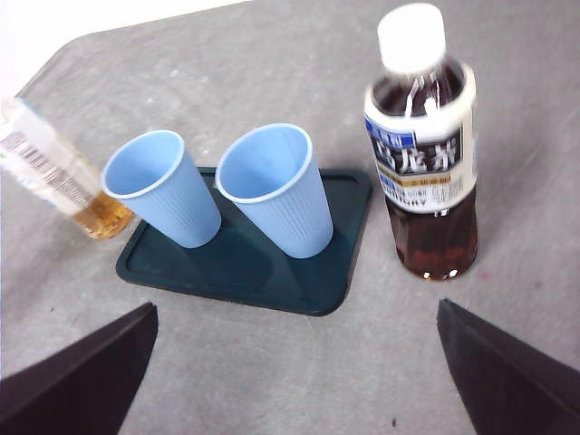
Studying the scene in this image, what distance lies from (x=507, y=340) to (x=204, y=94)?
23.51 inches

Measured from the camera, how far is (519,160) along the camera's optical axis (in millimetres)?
374

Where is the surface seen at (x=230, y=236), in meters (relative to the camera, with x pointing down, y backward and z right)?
(0.021, -0.434, -0.071)

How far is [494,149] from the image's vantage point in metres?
0.391

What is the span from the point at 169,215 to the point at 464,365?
0.327 metres

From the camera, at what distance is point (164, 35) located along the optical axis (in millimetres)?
790

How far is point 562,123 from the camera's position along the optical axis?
0.382 m

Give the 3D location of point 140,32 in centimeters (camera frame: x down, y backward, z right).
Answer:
(-37.7, -84.3, -32.2)

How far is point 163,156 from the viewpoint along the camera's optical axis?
41.3cm

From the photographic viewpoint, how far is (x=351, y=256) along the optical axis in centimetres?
36.9

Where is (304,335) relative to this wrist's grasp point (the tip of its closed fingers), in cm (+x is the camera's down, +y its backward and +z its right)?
(7.1, -22.2, 0.5)

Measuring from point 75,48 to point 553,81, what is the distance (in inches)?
36.67

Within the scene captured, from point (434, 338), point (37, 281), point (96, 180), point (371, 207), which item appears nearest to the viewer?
point (434, 338)

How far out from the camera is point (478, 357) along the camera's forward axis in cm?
9.9

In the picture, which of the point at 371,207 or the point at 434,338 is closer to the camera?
the point at 434,338

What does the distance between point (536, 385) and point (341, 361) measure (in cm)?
25.8

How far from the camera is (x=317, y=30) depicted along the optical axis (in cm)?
62.1

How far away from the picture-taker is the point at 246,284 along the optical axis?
39.0cm

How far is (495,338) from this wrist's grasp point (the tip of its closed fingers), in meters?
0.053

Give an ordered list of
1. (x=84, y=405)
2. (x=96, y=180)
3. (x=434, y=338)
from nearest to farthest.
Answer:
(x=84, y=405) → (x=434, y=338) → (x=96, y=180)

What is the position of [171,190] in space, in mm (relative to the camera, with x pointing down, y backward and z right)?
(-23, -367, -113)

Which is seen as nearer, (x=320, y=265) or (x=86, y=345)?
(x=86, y=345)

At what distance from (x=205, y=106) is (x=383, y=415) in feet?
1.558

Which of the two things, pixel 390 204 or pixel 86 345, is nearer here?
pixel 86 345

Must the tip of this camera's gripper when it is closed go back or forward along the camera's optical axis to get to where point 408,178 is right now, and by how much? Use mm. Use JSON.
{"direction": "forward", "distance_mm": 117}

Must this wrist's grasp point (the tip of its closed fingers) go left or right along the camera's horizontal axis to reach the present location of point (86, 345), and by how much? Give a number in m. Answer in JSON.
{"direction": "left", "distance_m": 0.049}

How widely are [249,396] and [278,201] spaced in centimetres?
16.0
